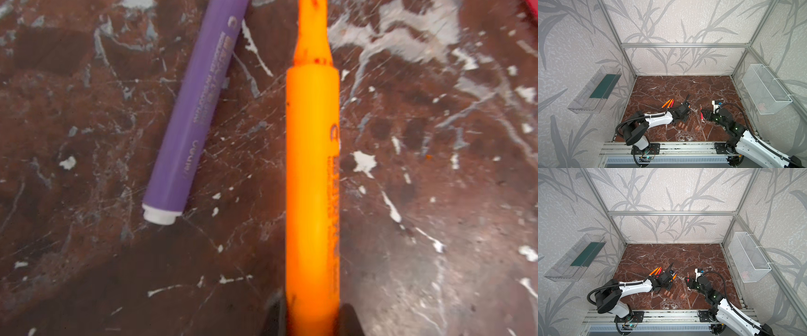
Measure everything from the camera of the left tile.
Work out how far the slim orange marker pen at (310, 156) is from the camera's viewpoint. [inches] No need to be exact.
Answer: Estimated at 3 in.
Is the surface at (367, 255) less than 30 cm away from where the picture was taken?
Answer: yes
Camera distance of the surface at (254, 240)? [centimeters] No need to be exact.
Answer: Its depth is about 14 cm.
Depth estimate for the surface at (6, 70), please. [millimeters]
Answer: Maybe 153 mm.
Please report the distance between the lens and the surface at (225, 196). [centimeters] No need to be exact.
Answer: It's roughly 14 cm from the lens.
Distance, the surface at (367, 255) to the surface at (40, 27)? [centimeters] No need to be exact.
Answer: Straight line: 17 cm.
